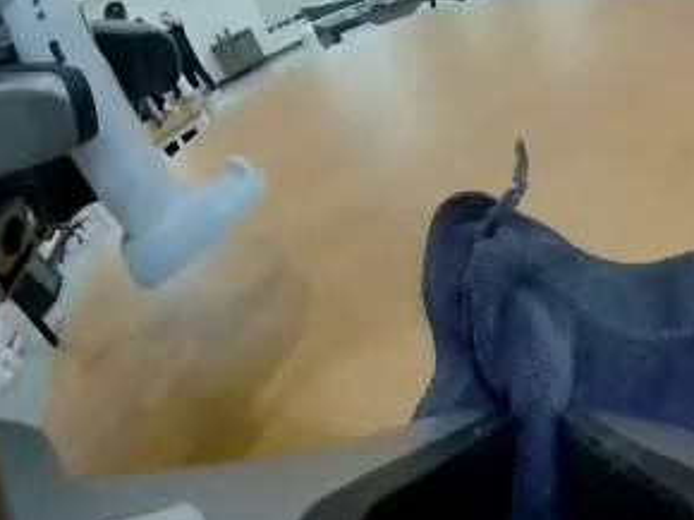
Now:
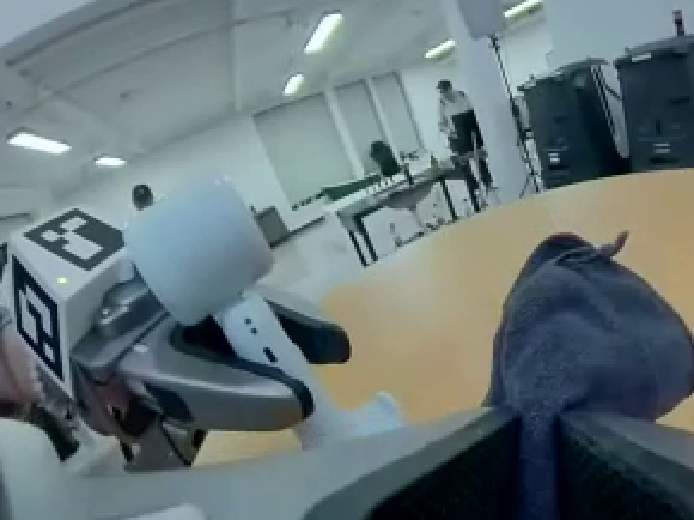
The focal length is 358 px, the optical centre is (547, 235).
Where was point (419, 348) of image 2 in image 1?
[364, 104]
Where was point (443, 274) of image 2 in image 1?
[410, 44]
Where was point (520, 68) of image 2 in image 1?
out of view
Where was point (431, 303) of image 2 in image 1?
[390, 67]
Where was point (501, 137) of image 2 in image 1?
out of view
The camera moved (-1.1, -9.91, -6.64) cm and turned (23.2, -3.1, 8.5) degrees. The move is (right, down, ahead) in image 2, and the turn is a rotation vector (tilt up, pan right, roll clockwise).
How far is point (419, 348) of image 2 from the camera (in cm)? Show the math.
Same point in image 1: (364, 104)
Lens distortion: too large to triangulate
Depth ≈ 39.9 cm
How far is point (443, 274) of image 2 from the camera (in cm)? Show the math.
Same point in image 1: (410, 44)
Lens distortion: too large to triangulate
Depth ≈ 56.7 cm
